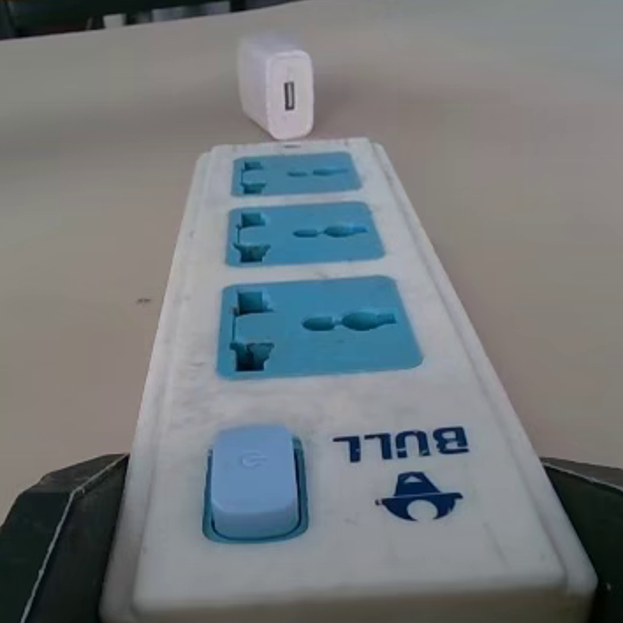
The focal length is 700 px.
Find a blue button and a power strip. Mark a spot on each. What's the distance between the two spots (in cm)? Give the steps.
Blue button: at (252, 488), depth ≈ 8.1 cm
Power strip: at (345, 535), depth ≈ 7.8 cm
Difference across the image ≈ 1.2 cm
Depth difference = 8.1 - 7.8 = 0.3 cm
Total distance = √(difference across the image² + depth difference²) = √(1.2² + 0.3²) = 1.2 cm
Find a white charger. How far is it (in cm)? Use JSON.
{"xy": [275, 69], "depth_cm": 29.3}
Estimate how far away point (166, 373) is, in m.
0.110
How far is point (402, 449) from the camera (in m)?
0.089
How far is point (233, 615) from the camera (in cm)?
7.3
